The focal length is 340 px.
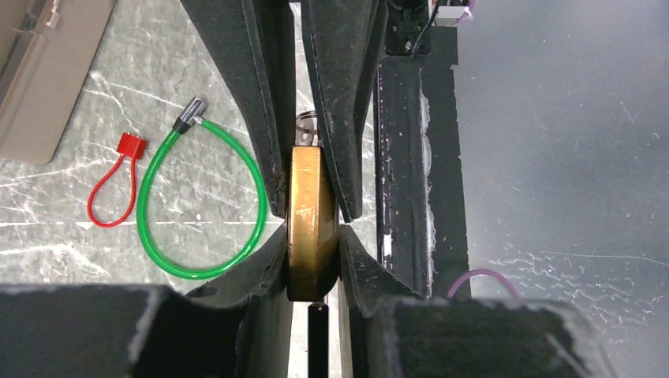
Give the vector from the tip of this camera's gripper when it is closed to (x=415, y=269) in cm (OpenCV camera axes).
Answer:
(12.0, 9.2, 32.6)

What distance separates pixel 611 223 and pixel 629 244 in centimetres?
3.8

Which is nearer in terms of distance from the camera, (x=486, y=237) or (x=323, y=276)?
(x=323, y=276)

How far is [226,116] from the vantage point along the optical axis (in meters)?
0.515

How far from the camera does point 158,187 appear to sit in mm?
496

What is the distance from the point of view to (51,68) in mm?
454

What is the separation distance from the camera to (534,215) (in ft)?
1.599

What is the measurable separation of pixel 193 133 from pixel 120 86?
0.143m

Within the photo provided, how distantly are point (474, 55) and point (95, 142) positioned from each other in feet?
1.957

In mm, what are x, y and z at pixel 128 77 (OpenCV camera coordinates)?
(-320, -177, 525)

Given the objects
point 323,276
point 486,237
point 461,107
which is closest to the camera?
point 323,276

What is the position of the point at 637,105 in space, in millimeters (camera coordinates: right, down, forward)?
(468, -133, 520)

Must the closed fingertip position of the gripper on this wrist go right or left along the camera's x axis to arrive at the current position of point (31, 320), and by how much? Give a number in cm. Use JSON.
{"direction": "left", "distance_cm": 2.3}

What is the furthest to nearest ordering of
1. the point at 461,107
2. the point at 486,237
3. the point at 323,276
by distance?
1. the point at 461,107
2. the point at 486,237
3. the point at 323,276

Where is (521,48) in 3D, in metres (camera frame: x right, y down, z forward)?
(0.297, -0.226, 0.533)

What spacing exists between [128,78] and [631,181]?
30.64 inches

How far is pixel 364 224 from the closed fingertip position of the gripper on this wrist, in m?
0.343

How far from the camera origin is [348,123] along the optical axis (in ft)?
0.314

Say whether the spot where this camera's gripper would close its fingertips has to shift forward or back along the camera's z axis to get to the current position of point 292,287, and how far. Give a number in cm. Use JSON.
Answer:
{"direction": "back", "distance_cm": 4.9}

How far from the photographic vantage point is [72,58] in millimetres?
484

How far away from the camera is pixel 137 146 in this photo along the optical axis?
48.5 cm

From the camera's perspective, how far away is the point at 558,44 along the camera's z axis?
53.5cm

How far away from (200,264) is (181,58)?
0.321 metres

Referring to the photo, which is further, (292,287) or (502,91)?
(502,91)

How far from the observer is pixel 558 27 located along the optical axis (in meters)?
0.540

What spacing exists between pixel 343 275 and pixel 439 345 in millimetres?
60

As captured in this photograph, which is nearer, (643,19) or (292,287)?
(292,287)
